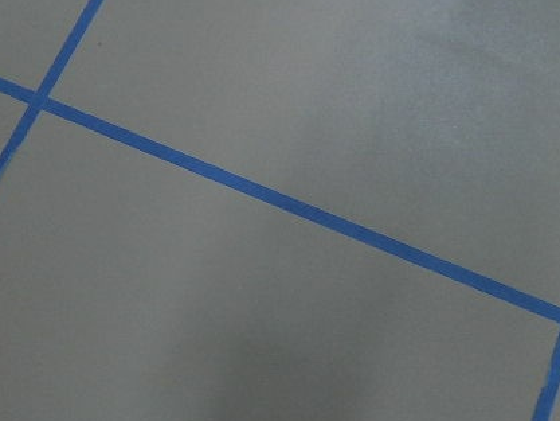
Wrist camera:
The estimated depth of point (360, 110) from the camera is 440mm.
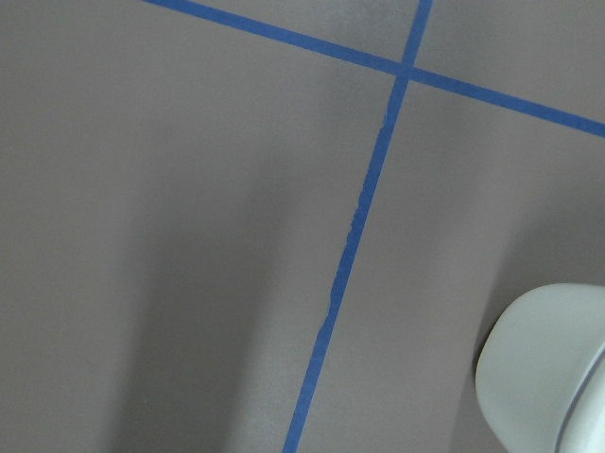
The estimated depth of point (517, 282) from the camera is 331mm.
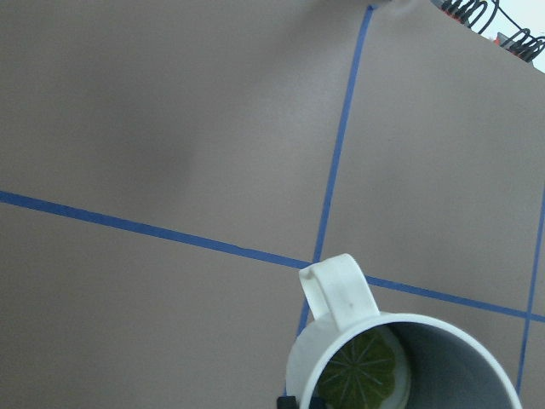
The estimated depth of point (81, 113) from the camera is 382mm.
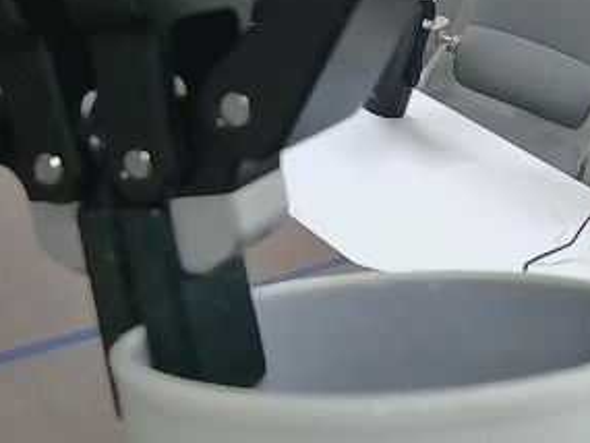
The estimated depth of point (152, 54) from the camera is 139mm.
